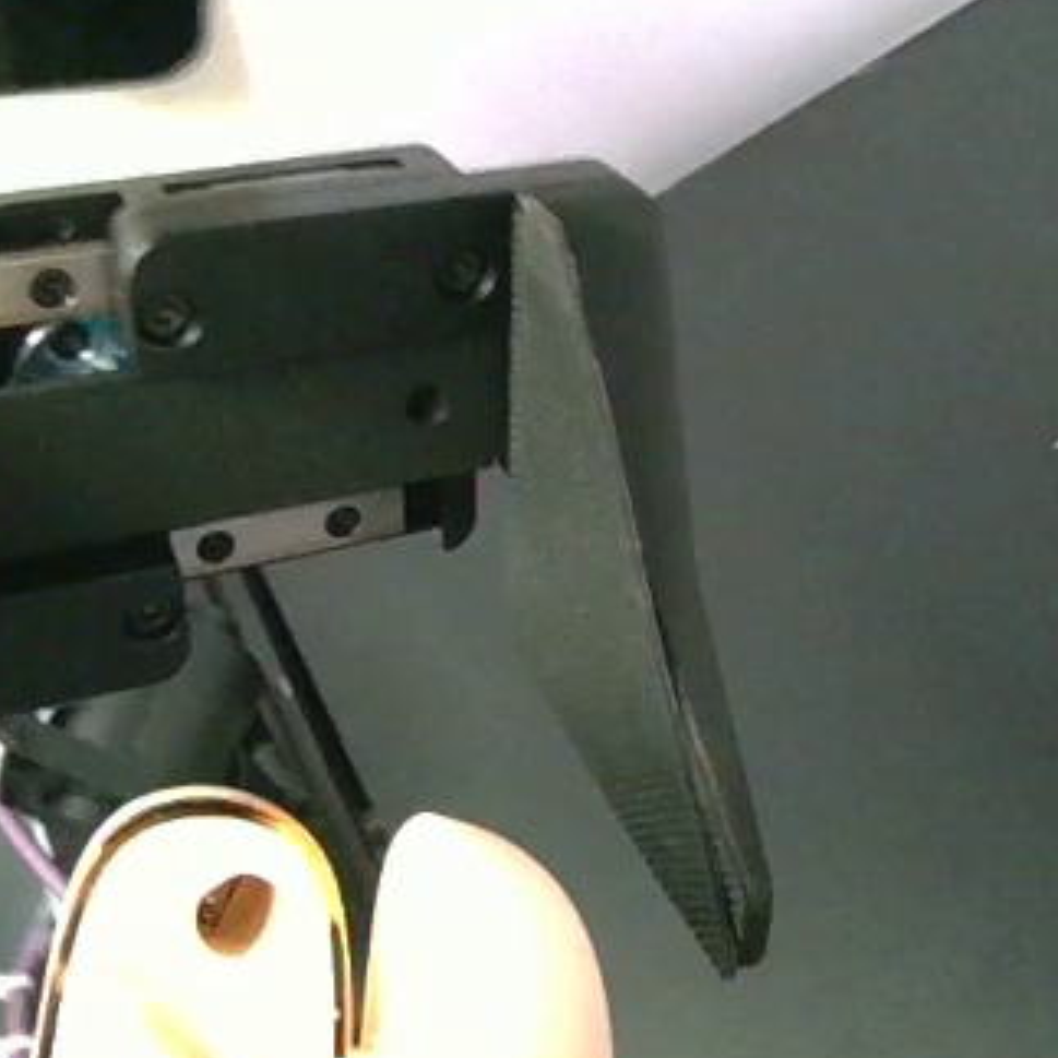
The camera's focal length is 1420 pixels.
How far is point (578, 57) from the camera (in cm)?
76.7
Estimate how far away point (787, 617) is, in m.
0.559
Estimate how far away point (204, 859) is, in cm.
11.1
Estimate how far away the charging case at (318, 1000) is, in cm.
10.7
